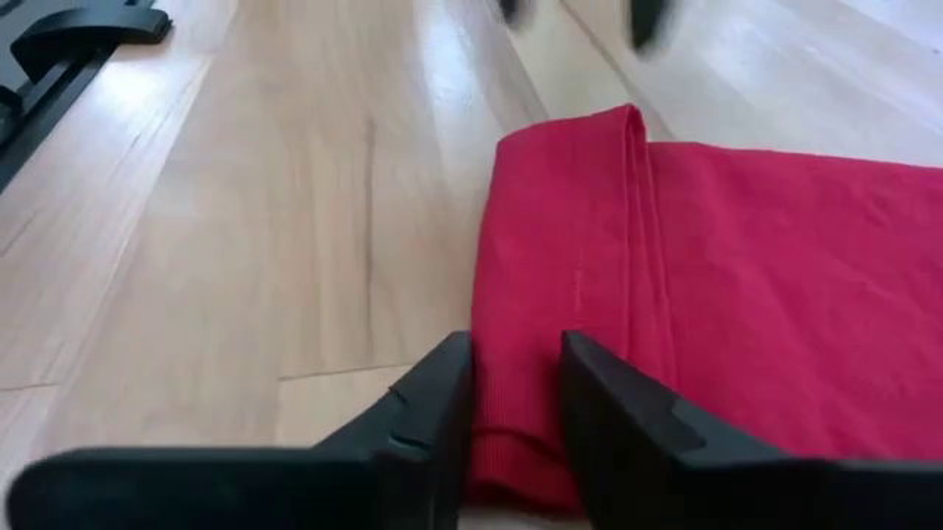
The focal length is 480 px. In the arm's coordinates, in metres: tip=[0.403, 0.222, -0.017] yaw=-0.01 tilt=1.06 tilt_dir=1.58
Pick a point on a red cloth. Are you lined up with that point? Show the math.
Red cloth: pixel (741, 264)
Where the gripper would land if lowered vertically: (518, 349)
Error right in the picture ≈ 0.060 m
Error up in the picture ≈ 0.026 m
Picture right, in the arm's axes = (cos(yaw), sin(yaw)) = (cos(-0.01), sin(-0.01)) = (1.000, -0.010)
Picture up, in the arm's axes = (-sin(yaw), cos(yaw)) = (0.010, 1.000)
Move = error right × picture right + error up × picture up = 0.060 × (1.000, -0.010) + 0.026 × (0.010, 1.000) = (0.060, 0.025) m
Target = tip + move = (0.403, 0.222) + (0.060, 0.025) = (0.463, 0.247) m
Distance to move = √(0.060² + 0.025²) = 0.065 m
Lined up (within 0.02 m)? 0.065 ≥ 0.02, so no
